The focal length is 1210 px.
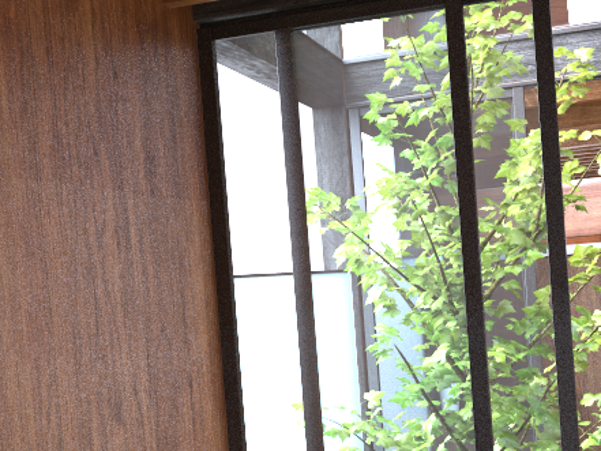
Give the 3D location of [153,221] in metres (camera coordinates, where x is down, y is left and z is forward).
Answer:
(-0.01, 0.38, 3.15)

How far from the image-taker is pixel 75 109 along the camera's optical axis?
2.74 metres

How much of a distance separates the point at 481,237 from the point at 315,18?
79cm

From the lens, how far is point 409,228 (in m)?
3.48

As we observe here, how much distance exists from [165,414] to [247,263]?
2.14 feet

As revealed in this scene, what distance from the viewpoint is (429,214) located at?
3.47m

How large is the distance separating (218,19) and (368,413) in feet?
4.06

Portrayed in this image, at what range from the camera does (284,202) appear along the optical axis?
3.57 meters

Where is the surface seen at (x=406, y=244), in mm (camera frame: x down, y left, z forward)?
(57, -298, 3479)

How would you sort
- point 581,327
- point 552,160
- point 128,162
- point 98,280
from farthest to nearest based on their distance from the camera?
1. point 581,327
2. point 552,160
3. point 128,162
4. point 98,280

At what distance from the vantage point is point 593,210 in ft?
28.5

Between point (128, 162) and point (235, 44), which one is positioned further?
point (235, 44)

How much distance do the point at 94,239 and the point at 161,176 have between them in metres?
0.50

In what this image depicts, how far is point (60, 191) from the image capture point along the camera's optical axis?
2619 mm

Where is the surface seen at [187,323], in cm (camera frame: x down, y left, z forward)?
(27, 31, 333)

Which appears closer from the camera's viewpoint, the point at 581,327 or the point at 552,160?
the point at 552,160

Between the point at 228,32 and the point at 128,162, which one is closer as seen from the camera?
the point at 128,162

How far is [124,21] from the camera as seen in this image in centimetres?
308

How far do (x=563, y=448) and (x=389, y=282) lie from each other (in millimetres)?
664

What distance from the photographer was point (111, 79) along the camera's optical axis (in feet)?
9.71

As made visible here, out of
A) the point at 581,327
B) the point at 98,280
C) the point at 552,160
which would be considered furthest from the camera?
the point at 581,327

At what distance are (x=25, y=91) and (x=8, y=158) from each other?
0.58ft

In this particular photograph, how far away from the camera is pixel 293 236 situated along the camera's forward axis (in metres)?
3.56
